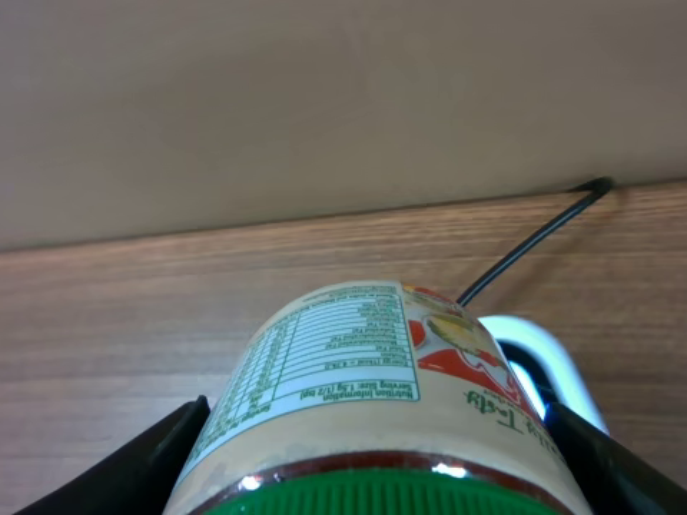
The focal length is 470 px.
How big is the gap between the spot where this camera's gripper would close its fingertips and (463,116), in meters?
0.159

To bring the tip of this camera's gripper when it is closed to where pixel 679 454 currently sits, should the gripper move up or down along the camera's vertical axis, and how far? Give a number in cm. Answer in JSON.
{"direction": "down", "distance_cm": 4.7}

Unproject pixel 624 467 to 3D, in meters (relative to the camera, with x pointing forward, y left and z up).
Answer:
(0.064, -0.041, -0.030)

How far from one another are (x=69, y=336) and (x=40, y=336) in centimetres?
2.5

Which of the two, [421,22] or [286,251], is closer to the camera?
[421,22]

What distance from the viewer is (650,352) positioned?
0.201 meters

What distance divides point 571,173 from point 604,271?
0.053 meters

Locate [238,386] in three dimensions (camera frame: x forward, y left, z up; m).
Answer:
(0.084, 0.018, -0.023)

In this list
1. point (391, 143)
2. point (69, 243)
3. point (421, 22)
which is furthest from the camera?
point (69, 243)

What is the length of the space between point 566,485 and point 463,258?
0.635ft

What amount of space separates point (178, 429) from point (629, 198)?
0.799ft

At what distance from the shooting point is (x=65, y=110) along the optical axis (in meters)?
0.235

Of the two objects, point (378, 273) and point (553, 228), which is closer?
point (553, 228)

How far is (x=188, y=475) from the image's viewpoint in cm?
6.9

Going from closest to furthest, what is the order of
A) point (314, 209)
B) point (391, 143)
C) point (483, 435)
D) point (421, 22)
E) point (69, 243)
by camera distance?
point (483, 435) → point (421, 22) → point (391, 143) → point (314, 209) → point (69, 243)

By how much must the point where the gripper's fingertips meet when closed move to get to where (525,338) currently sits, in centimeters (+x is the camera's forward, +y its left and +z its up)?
(4.9, -5.1, 0.9)

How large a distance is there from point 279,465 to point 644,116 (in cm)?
21.7

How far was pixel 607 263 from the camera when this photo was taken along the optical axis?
0.224 meters

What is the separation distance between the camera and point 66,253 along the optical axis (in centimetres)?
36.3

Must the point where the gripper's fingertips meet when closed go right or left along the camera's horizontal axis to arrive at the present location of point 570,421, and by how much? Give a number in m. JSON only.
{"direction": "right", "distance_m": 0.034}

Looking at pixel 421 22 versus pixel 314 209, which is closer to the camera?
pixel 421 22

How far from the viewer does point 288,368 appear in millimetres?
78

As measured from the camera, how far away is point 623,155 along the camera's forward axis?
0.716 ft

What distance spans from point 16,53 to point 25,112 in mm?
41

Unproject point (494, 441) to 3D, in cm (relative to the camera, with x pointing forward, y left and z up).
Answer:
(6.3, -2.1, -2.5)

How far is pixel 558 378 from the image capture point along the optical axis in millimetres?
136

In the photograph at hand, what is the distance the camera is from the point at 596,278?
0.223 meters
